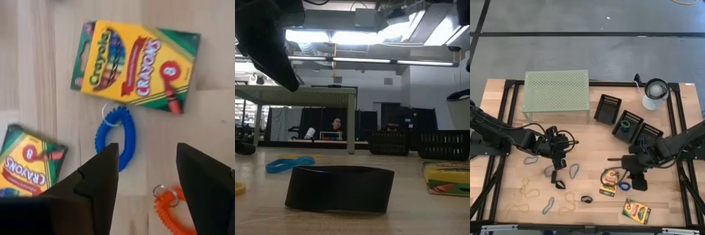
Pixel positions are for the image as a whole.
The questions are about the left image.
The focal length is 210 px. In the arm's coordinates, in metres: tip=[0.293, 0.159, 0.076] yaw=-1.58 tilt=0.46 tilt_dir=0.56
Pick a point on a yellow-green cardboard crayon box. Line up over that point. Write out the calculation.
Yellow-green cardboard crayon box: pixel (134, 65)
Spot straight below the gripper: (167, 139)
Error right in the picture ≈ -0.028 m
Error up in the picture ≈ 0.067 m
Picture right, in the arm's axes = (cos(yaw), sin(yaw)) = (cos(-1.58), sin(-1.58)) = (-0.009, -1.000)
Picture up, in the arm's axes = (-sin(yaw), cos(yaw)) = (1.000, -0.009)
Move = error right * picture right + error up * picture up = -0.028 * (-0.009, -1.000) + 0.067 * (1.000, -0.009) = (0.067, 0.027) m
Goal = tip + move = (0.293, 0.159) + (0.067, 0.027) = (0.360, 0.186) m
Length of the move = sqrt(0.067^2 + 0.027^2) = 0.072 m
Lined up before the move (within 0.02 m)? 0.072 >= 0.02, so no
